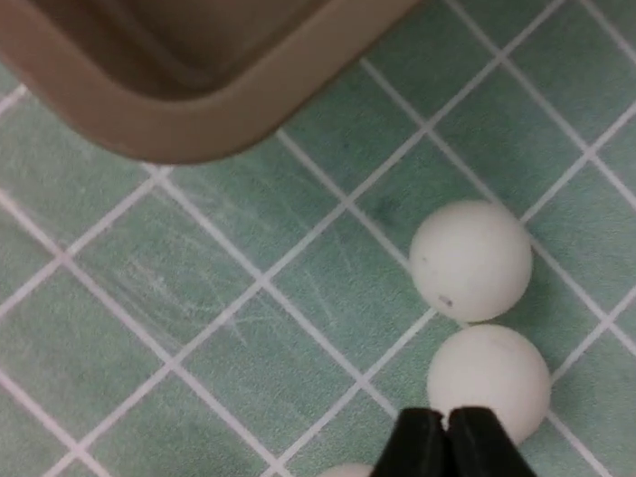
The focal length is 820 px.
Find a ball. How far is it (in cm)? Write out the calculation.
Location: (472, 243)
Edge pixels: (410, 261), (532, 261)
Size in pixels = 532 - 410 = 122 px
True size ≈ 3.9 cm
Distance from the camera = focal length × true size / size in pixels = 820 × 3.9 / 122 = 26.2 cm
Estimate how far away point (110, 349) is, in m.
0.264
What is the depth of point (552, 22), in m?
0.302
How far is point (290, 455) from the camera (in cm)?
27.3
